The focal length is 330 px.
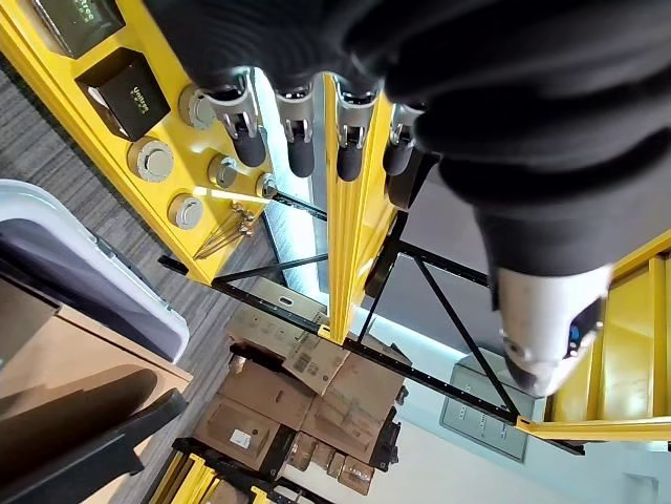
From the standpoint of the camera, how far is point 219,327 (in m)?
1.665

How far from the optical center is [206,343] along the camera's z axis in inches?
63.31

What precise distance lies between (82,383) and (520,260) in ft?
1.282

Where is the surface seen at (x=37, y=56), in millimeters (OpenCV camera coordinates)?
(-403, -282, 424)

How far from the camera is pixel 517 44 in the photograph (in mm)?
42

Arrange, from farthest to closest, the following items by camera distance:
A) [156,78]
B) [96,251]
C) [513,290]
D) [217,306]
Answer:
1. [217,306]
2. [156,78]
3. [96,251]
4. [513,290]

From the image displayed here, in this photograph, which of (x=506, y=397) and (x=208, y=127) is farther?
(x=506, y=397)

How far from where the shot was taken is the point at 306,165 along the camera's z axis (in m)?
0.173

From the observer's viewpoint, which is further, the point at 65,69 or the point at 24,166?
the point at 24,166

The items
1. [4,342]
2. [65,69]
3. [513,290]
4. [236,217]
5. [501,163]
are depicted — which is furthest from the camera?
[236,217]

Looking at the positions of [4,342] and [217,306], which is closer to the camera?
[4,342]

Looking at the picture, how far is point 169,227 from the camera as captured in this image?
75.9 centimetres

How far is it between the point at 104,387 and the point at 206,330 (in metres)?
1.284

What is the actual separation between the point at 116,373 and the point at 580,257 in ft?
1.371

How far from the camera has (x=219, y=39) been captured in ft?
0.248

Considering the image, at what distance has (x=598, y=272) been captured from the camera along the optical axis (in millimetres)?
69

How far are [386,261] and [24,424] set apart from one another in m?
0.826

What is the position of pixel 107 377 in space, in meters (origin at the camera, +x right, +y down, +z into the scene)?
(-0.241, 0.111, 0.337)

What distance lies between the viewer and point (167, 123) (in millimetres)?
619

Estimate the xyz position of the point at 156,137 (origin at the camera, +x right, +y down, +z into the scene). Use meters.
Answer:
(-0.346, -0.248, 0.612)

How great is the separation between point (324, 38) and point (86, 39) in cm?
55.8

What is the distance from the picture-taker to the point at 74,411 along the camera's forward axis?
0.318 meters

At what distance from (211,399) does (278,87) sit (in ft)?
7.105
